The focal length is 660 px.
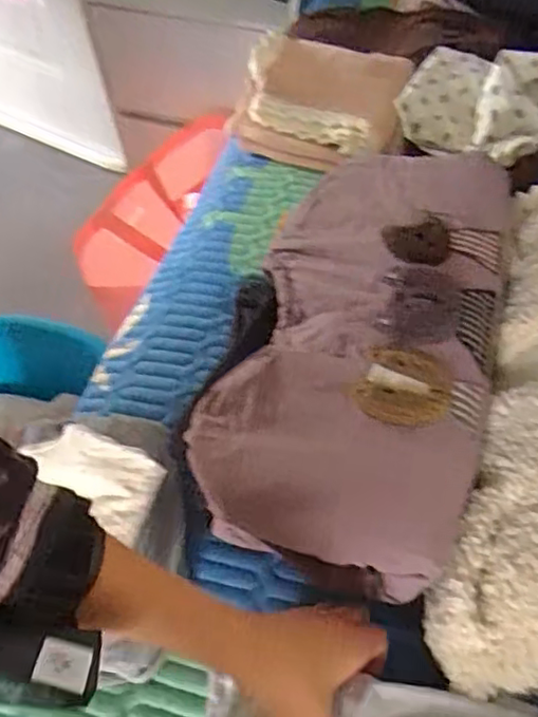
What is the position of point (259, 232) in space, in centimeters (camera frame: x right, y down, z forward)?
(-0.7, -14.0, 76.0)

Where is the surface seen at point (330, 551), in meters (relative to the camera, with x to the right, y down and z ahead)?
(0.039, 0.120, 0.400)

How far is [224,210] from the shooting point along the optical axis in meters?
0.80

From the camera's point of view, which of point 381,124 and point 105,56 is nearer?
point 381,124

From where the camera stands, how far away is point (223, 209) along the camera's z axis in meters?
0.81

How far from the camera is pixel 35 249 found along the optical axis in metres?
1.75

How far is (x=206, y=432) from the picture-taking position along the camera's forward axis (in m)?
0.47

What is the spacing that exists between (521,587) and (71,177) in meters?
1.54

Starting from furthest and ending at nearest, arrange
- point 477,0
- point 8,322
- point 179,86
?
point 179,86 > point 8,322 > point 477,0

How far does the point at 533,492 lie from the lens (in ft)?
1.32

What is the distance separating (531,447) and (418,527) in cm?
9.7

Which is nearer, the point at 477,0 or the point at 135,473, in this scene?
the point at 135,473

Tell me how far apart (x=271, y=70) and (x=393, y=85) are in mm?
156

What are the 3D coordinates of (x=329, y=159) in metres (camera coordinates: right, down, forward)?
(0.076, -0.235, 0.798)

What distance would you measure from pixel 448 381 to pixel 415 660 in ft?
0.69

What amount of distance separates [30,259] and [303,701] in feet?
5.19

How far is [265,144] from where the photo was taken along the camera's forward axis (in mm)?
840

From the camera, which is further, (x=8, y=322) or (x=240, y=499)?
(x=8, y=322)

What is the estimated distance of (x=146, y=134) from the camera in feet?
4.68

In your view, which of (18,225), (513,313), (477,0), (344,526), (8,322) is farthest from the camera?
(18,225)

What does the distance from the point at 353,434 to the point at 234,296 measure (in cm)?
31.6

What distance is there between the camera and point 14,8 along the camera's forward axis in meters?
1.39

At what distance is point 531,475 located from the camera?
407mm
